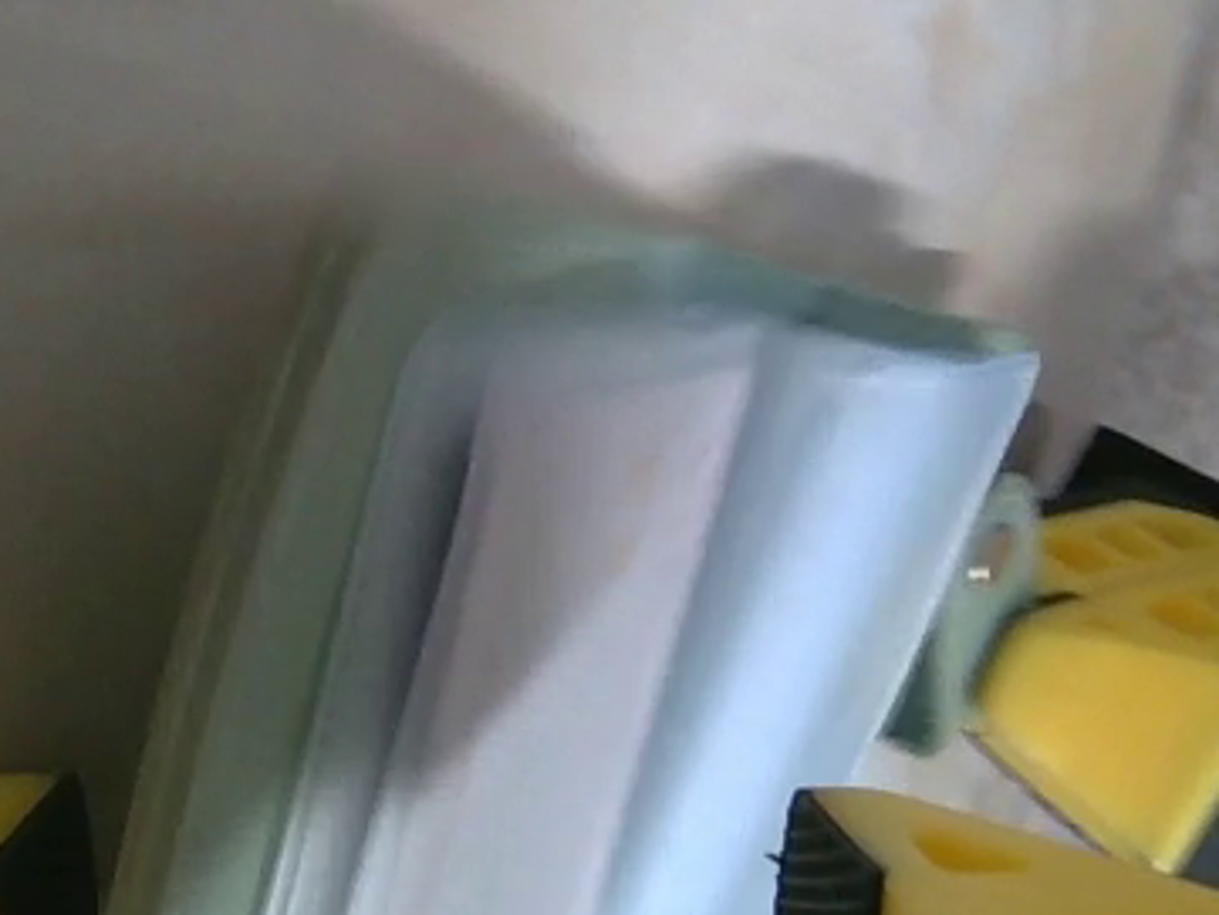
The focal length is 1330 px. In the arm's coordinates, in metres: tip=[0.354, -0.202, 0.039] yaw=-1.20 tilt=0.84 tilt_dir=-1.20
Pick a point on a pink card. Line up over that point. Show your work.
Pink card: pixel (552, 653)
Going straight down, the gripper lands at: (388, 812)
Gap right in the picture ≈ 0.019 m
Gap up in the picture ≈ 0.004 m
Picture right, in the arm's axes = (cos(yaw), sin(yaw)) = (cos(-1.20), sin(-1.20)) = (0.362, -0.932)
Picture up, in the arm's axes = (-sin(yaw), cos(yaw)) = (0.932, 0.362)
Move = gap right × picture right + gap up × picture up = 0.019 × (0.362, -0.932) + 0.004 × (0.932, 0.362) = (0.011, -0.016) m
Target = tip + move = (0.354, -0.202) + (0.011, -0.016) = (0.365, -0.218) m
Distance to move = √(0.011² + (-0.016)²) = 0.019 m
Lined up before the move (within 0.02 m)? 0.019 < 0.02, so yes
